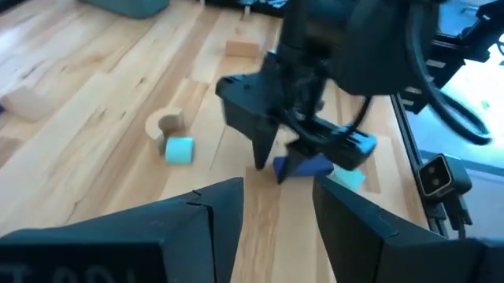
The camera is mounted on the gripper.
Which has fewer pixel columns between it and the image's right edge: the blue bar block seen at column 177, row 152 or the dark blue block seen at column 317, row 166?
the dark blue block
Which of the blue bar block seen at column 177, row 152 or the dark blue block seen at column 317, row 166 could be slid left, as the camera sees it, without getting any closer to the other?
the blue bar block
